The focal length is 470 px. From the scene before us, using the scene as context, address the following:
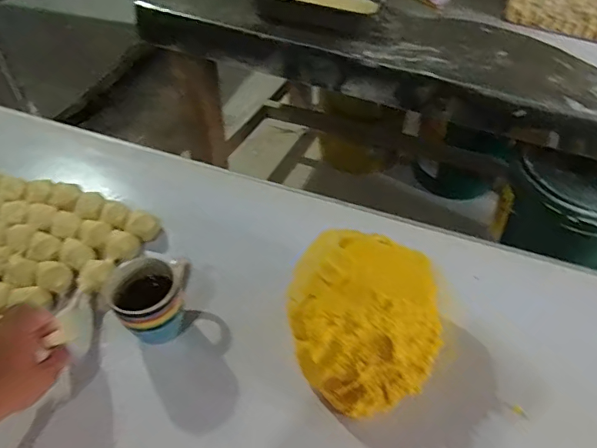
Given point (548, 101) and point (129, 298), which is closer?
point (129, 298)

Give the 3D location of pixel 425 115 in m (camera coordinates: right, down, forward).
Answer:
(0.559, -0.471, 2.001)

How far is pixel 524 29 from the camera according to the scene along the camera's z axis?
137.2cm

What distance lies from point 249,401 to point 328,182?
70.18 inches

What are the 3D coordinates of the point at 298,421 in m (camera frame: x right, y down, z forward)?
(0.001, 0.253, 0.597)

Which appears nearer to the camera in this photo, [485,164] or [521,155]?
[521,155]

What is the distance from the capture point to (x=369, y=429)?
58.8 cm

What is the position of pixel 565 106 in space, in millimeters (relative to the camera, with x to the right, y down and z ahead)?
(670, -295, 1110)

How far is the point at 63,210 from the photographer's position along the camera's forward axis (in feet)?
2.658

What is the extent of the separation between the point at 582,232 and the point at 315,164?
133.6 cm

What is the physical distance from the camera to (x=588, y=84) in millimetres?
1214

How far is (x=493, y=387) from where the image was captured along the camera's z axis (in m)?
0.588

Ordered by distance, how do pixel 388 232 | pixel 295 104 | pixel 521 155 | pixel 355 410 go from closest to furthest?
1. pixel 355 410
2. pixel 388 232
3. pixel 521 155
4. pixel 295 104

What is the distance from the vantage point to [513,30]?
1369 mm

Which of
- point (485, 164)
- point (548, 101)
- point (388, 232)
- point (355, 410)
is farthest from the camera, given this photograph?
point (485, 164)

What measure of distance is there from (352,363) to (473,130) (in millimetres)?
1607

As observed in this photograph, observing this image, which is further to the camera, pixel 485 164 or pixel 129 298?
pixel 485 164

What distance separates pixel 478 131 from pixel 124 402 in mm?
1719

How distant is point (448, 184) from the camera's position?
211.7 centimetres

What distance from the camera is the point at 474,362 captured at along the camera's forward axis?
1.981 ft

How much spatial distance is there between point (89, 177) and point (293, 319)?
0.559 meters

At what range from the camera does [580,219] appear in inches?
45.64

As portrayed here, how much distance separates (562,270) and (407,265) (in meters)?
0.317
